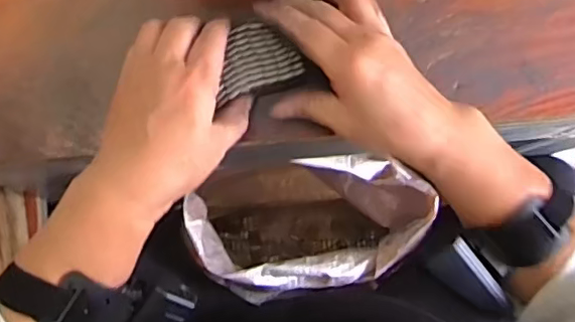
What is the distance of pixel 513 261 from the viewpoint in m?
0.37

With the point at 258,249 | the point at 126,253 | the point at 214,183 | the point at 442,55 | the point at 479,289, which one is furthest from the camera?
the point at 258,249

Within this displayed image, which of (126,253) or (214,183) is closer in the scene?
(126,253)

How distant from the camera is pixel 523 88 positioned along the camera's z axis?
1.408ft

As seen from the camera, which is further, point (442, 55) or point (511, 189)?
point (442, 55)

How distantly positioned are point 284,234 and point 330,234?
93mm

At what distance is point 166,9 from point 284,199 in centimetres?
62.6

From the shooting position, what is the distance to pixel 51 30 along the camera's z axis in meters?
0.40

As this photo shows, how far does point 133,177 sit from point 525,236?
24.5 centimetres

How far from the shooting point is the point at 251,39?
391mm

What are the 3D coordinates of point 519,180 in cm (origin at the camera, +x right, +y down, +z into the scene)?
(14.5, 1.2, 36.2)

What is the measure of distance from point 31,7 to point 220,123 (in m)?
0.16

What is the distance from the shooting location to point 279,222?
1.11 metres

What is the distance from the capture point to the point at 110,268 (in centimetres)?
32.9

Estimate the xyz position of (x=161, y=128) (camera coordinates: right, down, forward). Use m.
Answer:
(-0.071, -0.019, 0.329)

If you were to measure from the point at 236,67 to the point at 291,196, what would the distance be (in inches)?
24.78

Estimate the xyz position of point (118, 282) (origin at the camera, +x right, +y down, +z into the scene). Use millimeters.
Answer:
(-98, 71, 337)

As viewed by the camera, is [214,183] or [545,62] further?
[214,183]

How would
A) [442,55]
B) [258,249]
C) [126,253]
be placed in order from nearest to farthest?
[126,253] → [442,55] → [258,249]

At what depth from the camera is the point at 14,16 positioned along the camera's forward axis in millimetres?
399

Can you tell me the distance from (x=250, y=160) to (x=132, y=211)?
649mm

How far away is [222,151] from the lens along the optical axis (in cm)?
36.6

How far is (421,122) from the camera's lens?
1.151 ft
